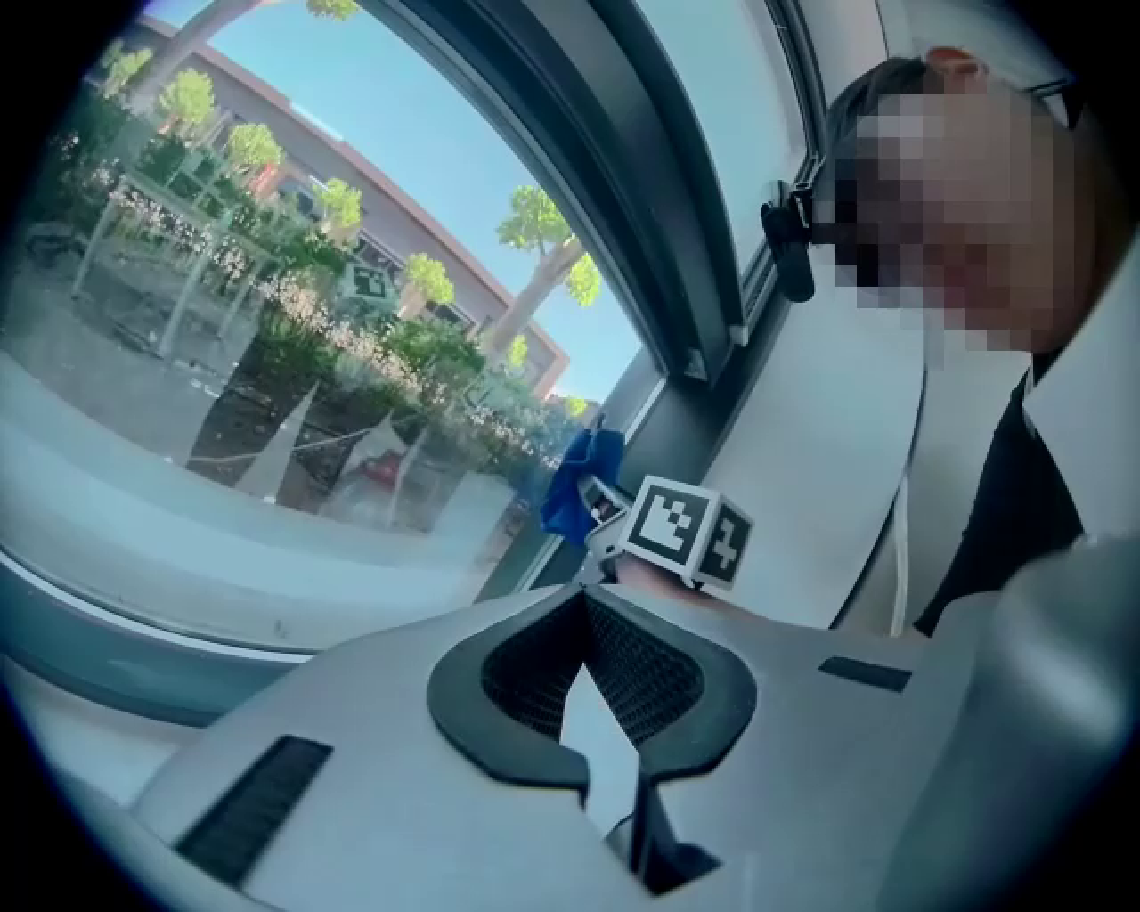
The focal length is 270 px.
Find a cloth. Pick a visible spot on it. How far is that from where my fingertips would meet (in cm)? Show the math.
Where the fingertips would meet: pixel (595, 576), depth ≈ 11.0 cm
Cloth: pixel (574, 480), depth ≈ 32.6 cm
Ahead = object depth − fingertip depth = 32.6 − 11.0 = 21.6 cm
Right of the fingertips ≈ -1.0 cm
Down from the fingertips ≈ -2.0 cm
Straight-line distance = √(ahead² + right² + down²) = √(21.6² + (-1.0)² + (-2.0)²) = 21.7 cm
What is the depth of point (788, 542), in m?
0.269
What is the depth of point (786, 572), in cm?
25.9
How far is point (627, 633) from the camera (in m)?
0.077
